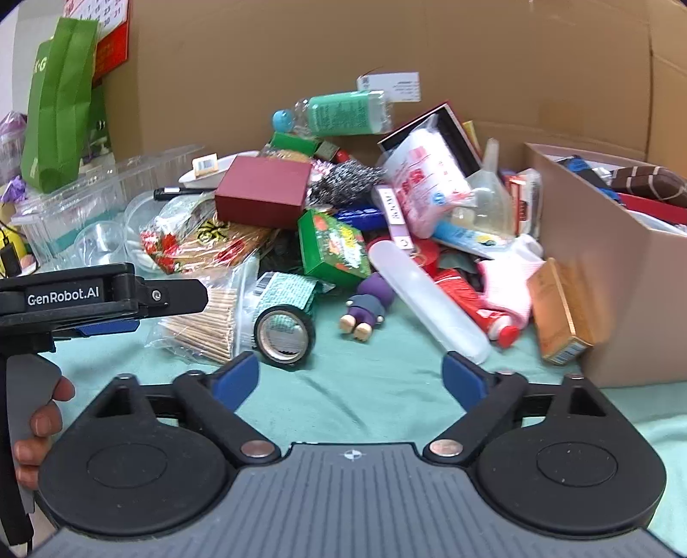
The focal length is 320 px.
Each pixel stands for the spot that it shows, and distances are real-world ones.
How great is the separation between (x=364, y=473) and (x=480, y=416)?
0.034 meters

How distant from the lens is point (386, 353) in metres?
0.220

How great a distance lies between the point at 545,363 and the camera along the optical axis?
0.195 m

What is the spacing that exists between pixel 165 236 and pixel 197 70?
352 millimetres

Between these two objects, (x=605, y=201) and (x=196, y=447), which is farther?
(x=605, y=201)

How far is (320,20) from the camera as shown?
1.073ft

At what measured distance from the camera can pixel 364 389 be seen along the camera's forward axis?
0.633 ft

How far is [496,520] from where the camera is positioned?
3.5 centimetres

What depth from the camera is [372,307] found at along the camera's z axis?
242mm

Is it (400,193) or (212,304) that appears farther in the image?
(400,193)

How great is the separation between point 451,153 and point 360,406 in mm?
259

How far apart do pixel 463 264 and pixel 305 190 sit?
17.3cm

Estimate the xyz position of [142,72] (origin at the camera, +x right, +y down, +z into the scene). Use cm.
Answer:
(-39.9, -39.1, 41.6)

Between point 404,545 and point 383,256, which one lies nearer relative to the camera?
point 404,545

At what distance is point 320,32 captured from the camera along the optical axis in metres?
0.338

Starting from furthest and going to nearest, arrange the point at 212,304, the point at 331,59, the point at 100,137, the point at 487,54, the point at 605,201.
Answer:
the point at 100,137 → the point at 331,59 → the point at 487,54 → the point at 212,304 → the point at 605,201

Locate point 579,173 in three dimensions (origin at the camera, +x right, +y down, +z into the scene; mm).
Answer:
(247, -114, 271)

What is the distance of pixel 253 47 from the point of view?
0.366m

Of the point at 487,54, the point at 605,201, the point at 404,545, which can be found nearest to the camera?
the point at 404,545

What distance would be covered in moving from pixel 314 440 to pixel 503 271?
0.203 metres

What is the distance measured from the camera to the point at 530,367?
0.639 ft

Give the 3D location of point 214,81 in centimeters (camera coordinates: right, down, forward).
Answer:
(-21.9, -31.3, 40.6)

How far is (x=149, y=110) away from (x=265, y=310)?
1.755ft
